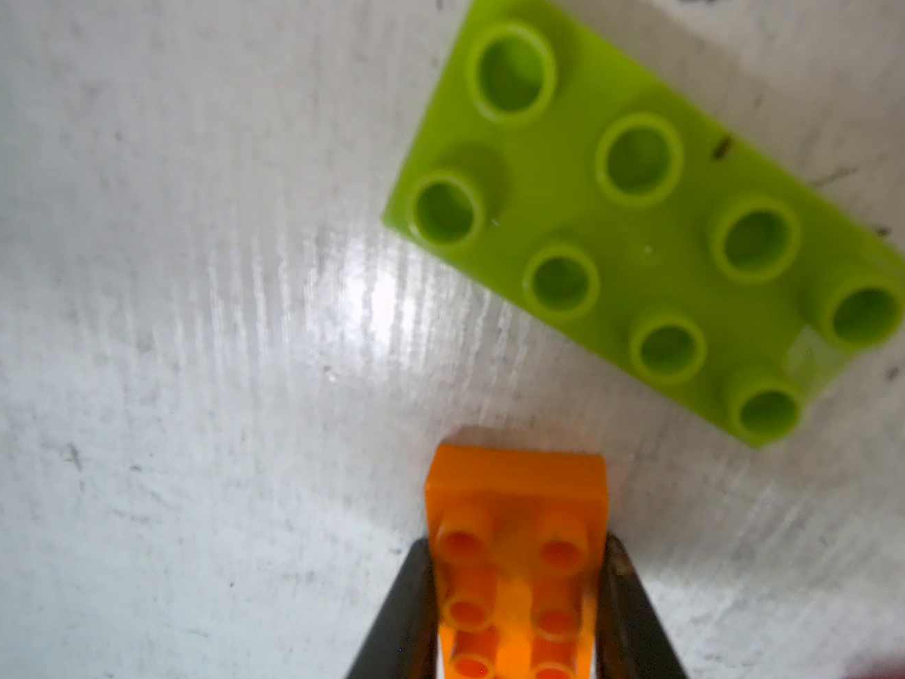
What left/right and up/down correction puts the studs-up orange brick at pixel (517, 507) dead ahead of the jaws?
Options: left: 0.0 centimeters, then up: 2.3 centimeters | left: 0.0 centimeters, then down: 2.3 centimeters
left: 0.0 centimeters, then up: 2.3 centimeters
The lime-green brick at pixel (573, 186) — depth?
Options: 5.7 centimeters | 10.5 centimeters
5.7 centimeters
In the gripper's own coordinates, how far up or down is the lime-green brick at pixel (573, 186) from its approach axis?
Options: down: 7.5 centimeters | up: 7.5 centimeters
up: 7.5 centimeters
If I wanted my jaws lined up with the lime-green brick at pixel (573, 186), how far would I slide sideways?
Right: 0.6 centimeters
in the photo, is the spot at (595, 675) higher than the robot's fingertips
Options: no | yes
no
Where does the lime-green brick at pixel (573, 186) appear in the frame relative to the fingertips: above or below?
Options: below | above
above
